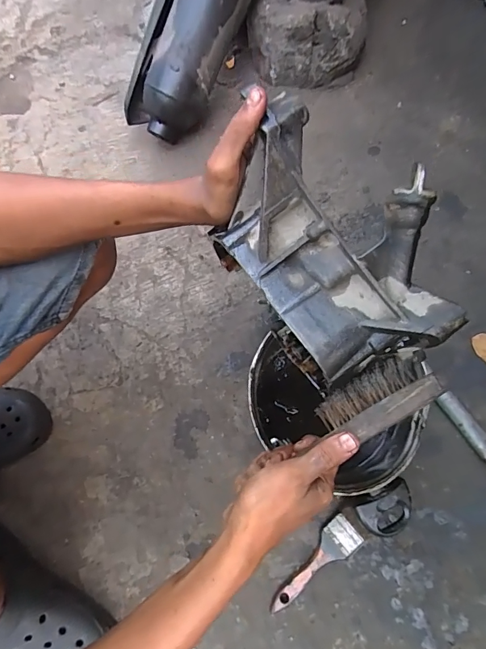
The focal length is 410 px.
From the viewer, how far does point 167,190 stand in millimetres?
342

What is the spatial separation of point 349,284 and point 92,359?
47.4cm

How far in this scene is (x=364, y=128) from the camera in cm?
78.7

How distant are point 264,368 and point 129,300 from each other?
0.827 feet

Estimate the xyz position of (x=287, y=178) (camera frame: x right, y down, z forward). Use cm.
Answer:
(3.4, -11.0, 31.3)

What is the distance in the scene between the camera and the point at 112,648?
302 mm

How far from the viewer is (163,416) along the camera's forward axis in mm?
633

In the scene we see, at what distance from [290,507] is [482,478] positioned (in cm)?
40.6

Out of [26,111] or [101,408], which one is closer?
[101,408]

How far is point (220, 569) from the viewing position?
1.022ft

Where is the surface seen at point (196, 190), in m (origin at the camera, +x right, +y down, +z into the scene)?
(-0.038, -0.110, 0.341)

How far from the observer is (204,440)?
0.617 metres

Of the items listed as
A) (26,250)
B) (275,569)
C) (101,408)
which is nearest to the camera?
(26,250)

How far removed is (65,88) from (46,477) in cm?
75.3

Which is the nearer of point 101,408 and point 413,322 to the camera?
point 413,322

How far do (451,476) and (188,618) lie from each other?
1.455 ft

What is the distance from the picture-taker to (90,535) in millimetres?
580

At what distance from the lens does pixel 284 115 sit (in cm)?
29.7

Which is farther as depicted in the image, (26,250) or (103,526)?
(103,526)

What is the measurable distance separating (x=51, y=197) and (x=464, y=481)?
0.623m

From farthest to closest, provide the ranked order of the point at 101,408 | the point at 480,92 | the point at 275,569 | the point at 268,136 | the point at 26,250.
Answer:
the point at 480,92
the point at 101,408
the point at 275,569
the point at 26,250
the point at 268,136

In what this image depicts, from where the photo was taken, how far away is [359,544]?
0.556 m

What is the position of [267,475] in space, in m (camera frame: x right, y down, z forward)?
(0.019, 0.120, 0.329)
